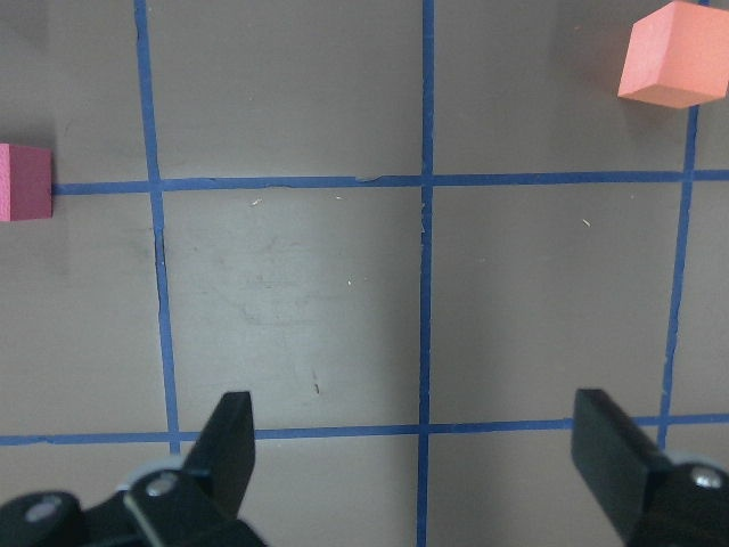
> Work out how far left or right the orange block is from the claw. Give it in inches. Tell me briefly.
Maybe 8.5 inches to the right.
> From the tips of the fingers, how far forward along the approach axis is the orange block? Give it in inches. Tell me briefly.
11.5 inches forward.
